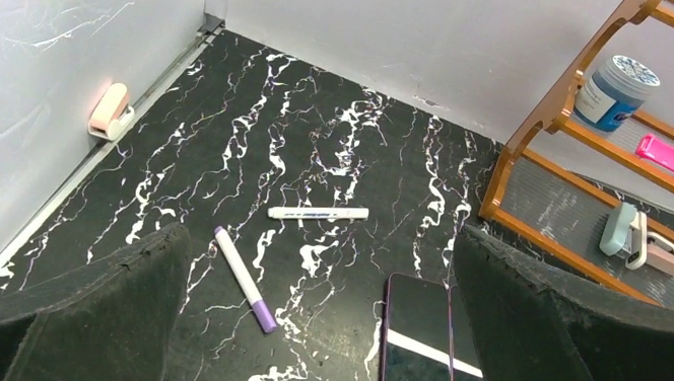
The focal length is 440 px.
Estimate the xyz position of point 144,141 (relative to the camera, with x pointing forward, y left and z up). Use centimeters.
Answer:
(51.3, 22.8, 5.8)

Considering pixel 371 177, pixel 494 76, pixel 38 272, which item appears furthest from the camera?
pixel 494 76

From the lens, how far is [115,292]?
0.319ft

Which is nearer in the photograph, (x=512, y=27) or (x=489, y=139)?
(x=512, y=27)

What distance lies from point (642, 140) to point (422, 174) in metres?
0.26

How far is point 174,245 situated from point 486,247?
0.09 m

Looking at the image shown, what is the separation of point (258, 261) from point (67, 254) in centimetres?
17.9

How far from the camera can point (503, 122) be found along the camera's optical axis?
0.73 metres

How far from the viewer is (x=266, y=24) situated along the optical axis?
70.4 centimetres

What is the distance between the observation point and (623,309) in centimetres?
7.9

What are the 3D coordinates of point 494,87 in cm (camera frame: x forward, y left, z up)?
(69.1, -24.8, 16.2)

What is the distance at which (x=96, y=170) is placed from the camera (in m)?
0.47

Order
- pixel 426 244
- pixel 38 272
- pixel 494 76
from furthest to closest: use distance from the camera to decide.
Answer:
1. pixel 494 76
2. pixel 426 244
3. pixel 38 272

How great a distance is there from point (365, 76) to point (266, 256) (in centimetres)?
38.4

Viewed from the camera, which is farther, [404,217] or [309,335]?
[404,217]

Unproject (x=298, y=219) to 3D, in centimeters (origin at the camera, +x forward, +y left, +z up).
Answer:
(50.7, 4.4, -3.3)

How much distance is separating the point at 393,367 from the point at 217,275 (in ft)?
0.64

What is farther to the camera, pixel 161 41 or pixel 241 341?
pixel 161 41

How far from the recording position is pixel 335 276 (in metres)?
0.47

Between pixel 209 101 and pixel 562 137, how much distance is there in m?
0.55

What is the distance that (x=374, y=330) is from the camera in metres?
0.45

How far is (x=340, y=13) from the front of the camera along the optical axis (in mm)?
665

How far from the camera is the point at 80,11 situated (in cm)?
40.3
